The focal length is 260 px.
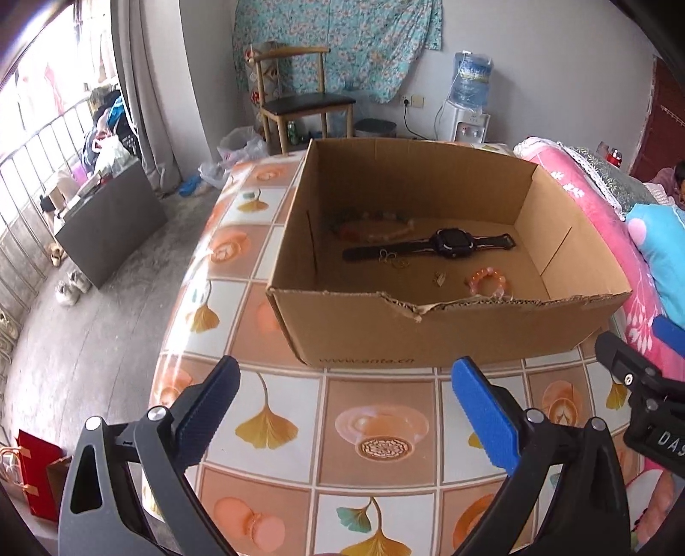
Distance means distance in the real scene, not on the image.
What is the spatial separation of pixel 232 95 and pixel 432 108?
137.6 centimetres

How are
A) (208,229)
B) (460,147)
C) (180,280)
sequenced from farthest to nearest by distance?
(180,280), (208,229), (460,147)

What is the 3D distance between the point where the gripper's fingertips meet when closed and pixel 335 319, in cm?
2.5

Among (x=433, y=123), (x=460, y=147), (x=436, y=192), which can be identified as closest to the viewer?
(x=460, y=147)

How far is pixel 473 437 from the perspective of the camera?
0.574ft

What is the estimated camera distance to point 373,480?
0.531 ft

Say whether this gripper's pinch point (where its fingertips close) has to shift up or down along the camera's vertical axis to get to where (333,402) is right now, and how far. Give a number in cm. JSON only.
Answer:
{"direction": "down", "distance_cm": 6.0}

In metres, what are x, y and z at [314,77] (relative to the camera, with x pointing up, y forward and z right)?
(1.388, 1.319, -0.186)

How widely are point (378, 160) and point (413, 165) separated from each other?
0.142 feet

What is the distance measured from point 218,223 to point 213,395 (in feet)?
1.120

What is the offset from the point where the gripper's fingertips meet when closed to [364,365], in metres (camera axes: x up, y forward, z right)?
(-0.030, 0.081, 0.018)

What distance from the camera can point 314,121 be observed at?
153.1 centimetres

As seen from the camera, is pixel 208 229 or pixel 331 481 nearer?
pixel 331 481

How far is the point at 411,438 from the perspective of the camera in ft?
0.594

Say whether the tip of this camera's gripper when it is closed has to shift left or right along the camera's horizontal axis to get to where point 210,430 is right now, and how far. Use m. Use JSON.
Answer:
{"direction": "left", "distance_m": 0.046}

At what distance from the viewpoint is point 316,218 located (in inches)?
11.06

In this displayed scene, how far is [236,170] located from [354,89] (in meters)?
1.392

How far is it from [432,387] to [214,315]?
226mm

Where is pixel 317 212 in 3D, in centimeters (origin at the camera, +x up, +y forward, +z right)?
(8.4, 28.2, -2.8)

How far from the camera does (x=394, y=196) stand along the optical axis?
1.047 feet

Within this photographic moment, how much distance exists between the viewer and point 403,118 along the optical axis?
154.1 centimetres

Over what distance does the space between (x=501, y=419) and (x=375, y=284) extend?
0.708 feet

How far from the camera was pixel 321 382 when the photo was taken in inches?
8.43

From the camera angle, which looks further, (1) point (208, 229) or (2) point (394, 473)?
(1) point (208, 229)

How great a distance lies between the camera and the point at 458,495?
0.476 feet

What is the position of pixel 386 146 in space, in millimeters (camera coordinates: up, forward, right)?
(162, 268, 51)

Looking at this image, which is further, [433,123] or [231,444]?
[433,123]
